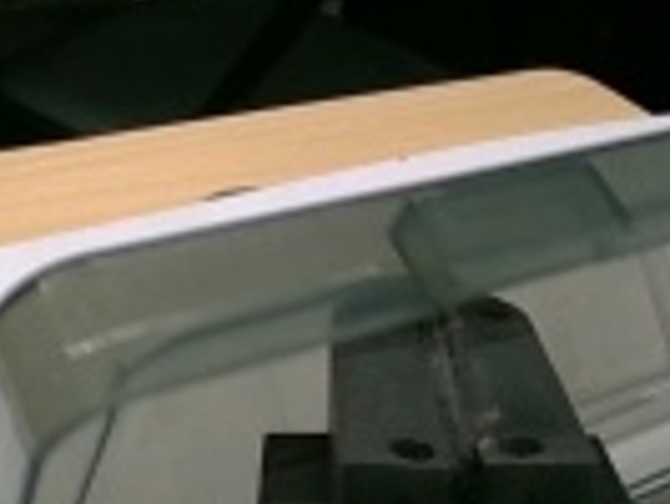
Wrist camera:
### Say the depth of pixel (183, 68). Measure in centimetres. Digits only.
101.4

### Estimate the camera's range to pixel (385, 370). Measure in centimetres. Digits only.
8.9

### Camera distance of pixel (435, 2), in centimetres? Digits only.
113.4

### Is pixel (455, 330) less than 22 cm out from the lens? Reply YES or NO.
YES

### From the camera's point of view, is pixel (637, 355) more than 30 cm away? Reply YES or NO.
NO

